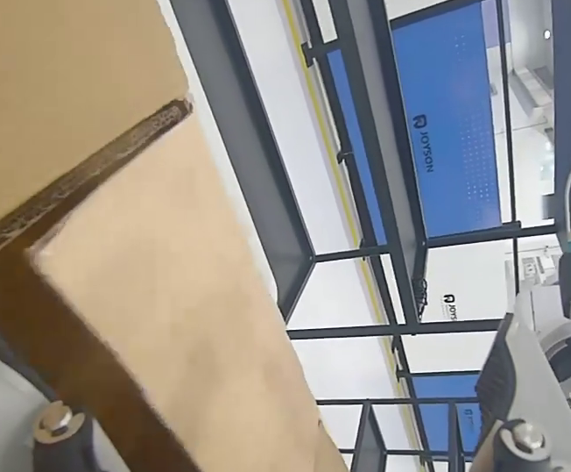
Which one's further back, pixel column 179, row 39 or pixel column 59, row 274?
Pixel column 179, row 39.
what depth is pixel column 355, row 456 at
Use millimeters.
The camera is 1408 millimetres from pixel column 355, row 456.
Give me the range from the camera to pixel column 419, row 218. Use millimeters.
It's roughly 1089 millimetres from the lens.
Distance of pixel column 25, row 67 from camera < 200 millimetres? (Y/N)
Y
